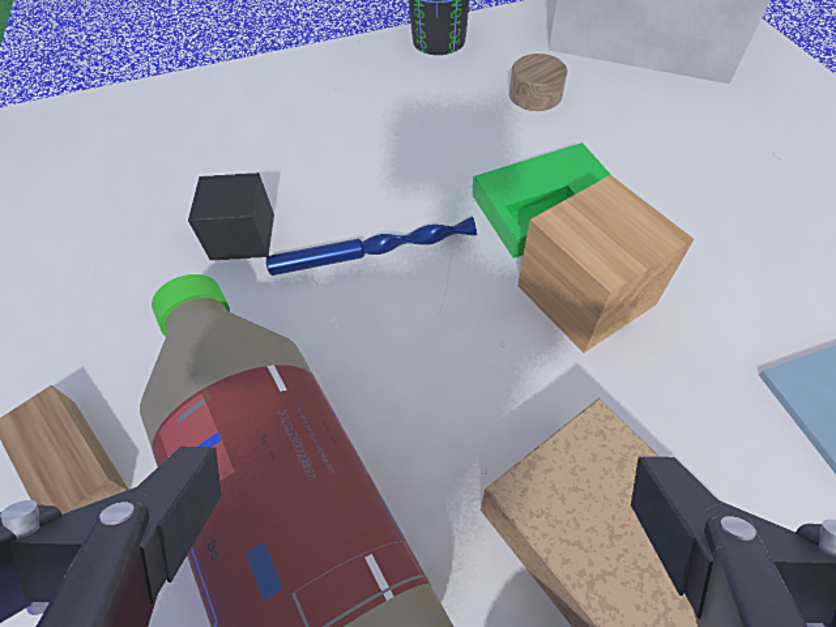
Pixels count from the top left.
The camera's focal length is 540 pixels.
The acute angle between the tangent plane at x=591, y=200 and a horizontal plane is 0 deg.
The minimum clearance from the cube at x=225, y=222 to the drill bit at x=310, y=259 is 0.2 in.
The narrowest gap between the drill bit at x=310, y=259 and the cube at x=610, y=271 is 1.5 in.
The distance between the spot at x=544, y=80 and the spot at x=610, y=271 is 7.1 in.
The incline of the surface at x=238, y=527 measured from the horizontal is 16 deg.
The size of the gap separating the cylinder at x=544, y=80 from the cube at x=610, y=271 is 4.6 in.
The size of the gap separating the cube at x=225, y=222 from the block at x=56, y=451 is 3.8 in.
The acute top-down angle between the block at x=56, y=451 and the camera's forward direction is 40 deg.
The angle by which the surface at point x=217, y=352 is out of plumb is 80 deg.
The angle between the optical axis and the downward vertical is 34 deg.
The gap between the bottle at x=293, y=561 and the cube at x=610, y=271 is 4.5 in.
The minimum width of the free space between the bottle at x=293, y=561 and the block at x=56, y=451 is 1.0 in.
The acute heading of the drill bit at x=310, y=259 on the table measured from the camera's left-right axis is 13 deg.
